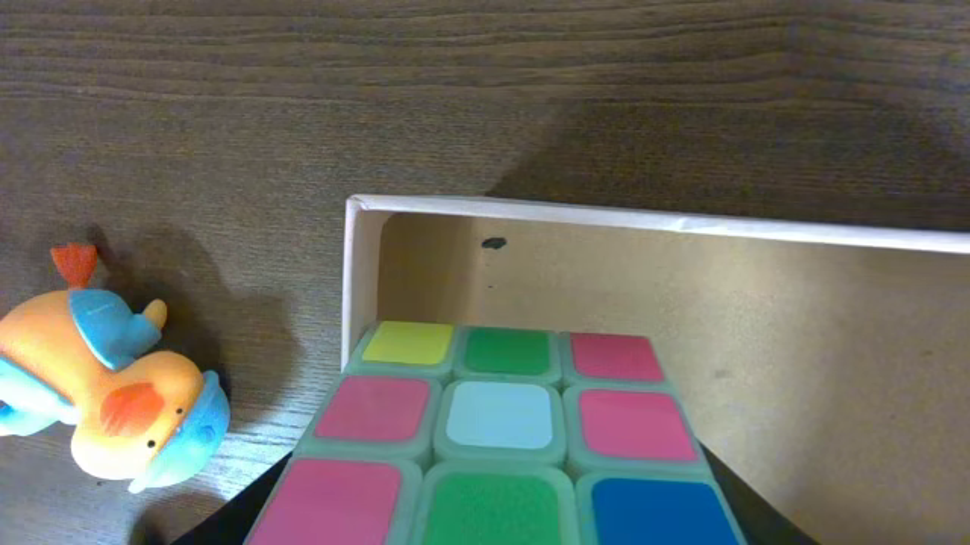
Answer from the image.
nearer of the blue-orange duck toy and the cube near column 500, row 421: The cube.
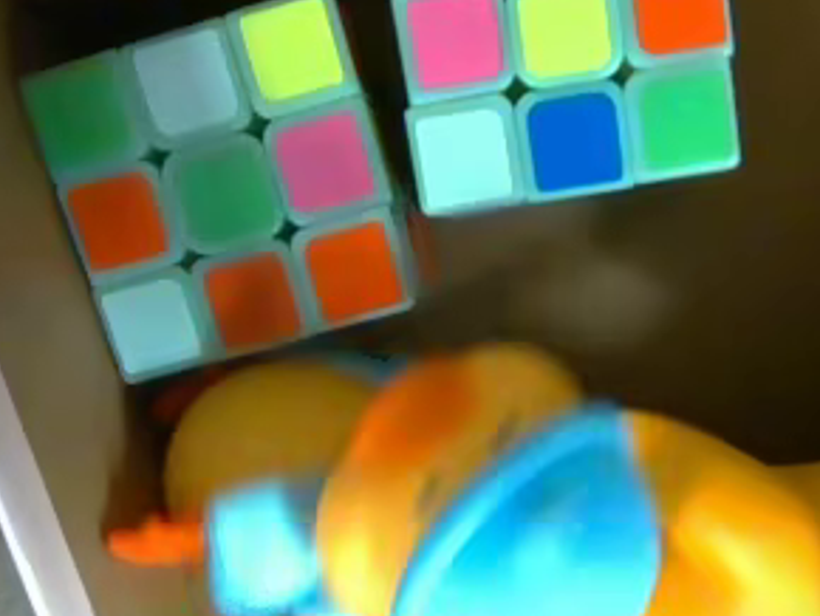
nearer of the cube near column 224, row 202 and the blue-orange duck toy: The blue-orange duck toy.
